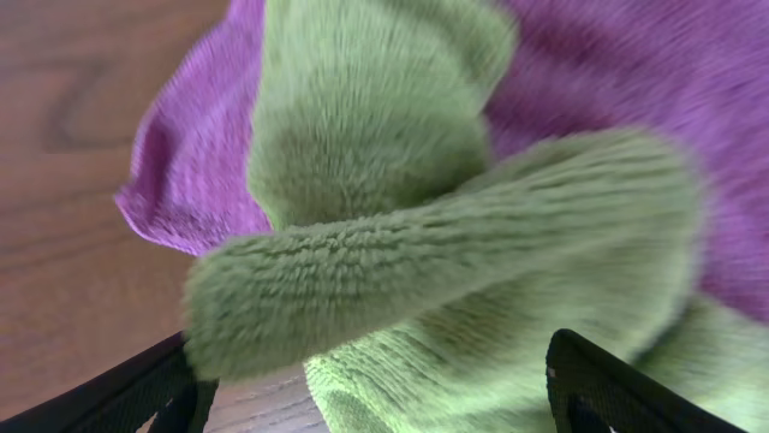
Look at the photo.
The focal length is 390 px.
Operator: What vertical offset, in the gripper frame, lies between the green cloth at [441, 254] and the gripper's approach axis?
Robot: Up: 0.034 m.
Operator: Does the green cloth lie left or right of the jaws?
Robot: Right.
